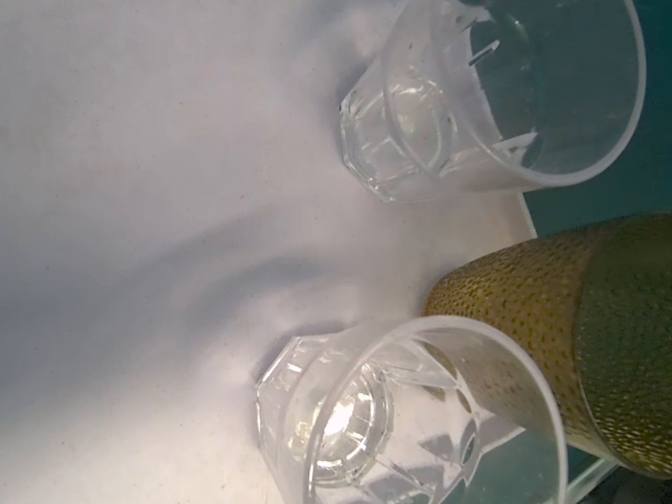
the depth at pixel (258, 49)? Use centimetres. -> About 21.7 centimetres
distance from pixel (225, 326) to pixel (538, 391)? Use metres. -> About 0.118 metres
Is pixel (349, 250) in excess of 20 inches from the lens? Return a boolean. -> False
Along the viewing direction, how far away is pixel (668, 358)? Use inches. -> About 6.9 inches
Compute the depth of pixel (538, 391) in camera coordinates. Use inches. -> About 6.2 inches
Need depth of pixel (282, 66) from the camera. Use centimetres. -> About 22.1 centimetres
